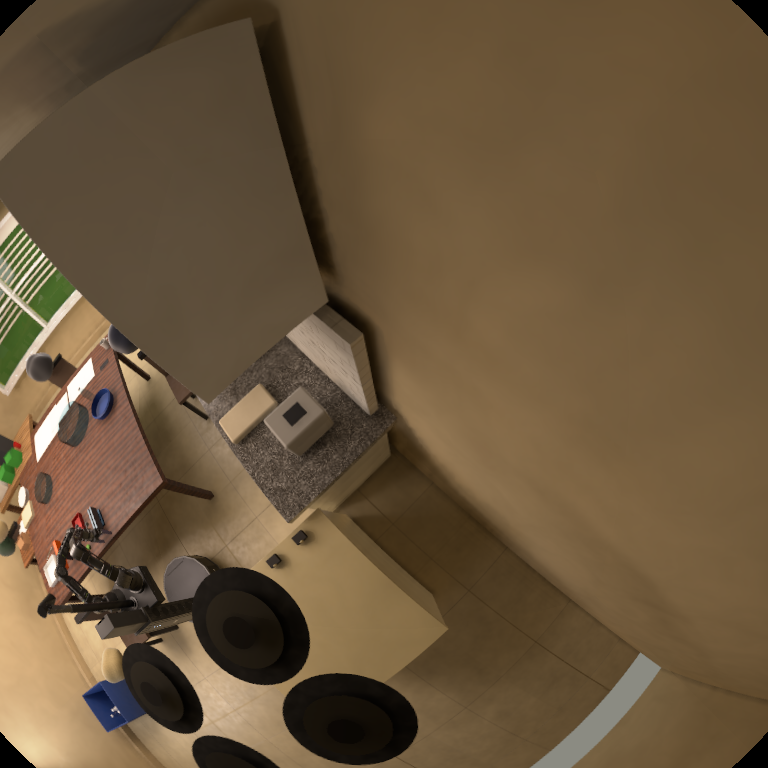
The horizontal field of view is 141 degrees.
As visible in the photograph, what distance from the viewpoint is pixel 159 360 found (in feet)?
2.084

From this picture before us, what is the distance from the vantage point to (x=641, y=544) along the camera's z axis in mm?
632

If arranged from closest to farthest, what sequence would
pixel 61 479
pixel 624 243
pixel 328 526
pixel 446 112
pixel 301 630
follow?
pixel 624 243 → pixel 446 112 → pixel 301 630 → pixel 328 526 → pixel 61 479

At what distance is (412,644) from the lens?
3.819ft

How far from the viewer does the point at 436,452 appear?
64.40 inches

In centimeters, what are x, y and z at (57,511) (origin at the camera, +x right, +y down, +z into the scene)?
(-288.8, 112.8, 149.3)

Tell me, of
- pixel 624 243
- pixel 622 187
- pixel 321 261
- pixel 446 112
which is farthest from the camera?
pixel 321 261

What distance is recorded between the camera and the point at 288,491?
1.462m

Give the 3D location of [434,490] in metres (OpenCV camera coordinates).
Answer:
(0.393, 0.828, 2.313)

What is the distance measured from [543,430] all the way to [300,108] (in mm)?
957

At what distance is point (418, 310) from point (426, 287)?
10.3 cm

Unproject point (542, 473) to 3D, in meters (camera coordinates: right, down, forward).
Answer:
(0.498, 0.281, 0.868)

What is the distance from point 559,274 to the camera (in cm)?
39.6

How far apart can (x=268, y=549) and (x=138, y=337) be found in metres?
2.188

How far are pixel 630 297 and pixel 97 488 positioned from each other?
9.873 feet

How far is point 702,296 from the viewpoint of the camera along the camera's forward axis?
0.735ft

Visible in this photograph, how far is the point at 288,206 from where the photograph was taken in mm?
647

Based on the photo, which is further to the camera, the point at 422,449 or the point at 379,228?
the point at 422,449

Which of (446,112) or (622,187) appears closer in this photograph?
(622,187)

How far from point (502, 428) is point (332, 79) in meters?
0.964

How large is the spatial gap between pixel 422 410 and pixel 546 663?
2461 mm

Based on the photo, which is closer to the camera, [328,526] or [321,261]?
[321,261]

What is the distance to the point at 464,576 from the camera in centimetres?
199.8
